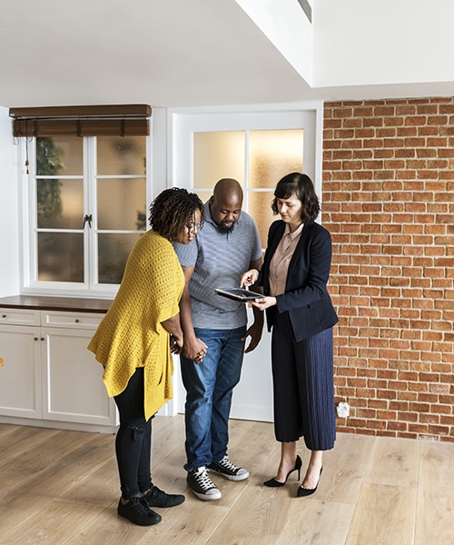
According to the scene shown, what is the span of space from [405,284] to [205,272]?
1.57m

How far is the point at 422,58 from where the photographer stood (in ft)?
12.7

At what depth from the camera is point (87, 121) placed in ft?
16.1

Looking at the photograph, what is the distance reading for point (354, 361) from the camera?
178 inches

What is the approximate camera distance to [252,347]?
364 centimetres

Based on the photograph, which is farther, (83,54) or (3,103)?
(3,103)

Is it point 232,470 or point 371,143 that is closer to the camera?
point 232,470

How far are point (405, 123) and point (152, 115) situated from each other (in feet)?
5.75

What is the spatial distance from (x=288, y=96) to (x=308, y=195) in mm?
1287

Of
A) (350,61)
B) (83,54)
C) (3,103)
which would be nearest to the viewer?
(83,54)

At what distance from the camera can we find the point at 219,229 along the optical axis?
346 centimetres

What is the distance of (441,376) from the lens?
439cm

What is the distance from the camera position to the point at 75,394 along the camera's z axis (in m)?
4.49

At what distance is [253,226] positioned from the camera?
360 centimetres

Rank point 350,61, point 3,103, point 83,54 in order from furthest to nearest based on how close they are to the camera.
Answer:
1. point 3,103
2. point 350,61
3. point 83,54

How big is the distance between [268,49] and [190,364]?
62.5 inches

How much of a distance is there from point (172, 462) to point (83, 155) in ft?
7.80

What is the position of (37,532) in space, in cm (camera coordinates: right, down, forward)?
(-85, 116, 305)

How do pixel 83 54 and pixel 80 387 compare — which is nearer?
pixel 83 54

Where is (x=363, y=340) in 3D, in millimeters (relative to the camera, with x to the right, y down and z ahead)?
(903, 447, 4504)

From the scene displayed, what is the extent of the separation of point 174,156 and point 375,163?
55.8 inches

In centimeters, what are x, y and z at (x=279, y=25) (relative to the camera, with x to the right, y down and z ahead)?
(25, -116, 321)

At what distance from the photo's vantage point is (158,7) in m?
2.58
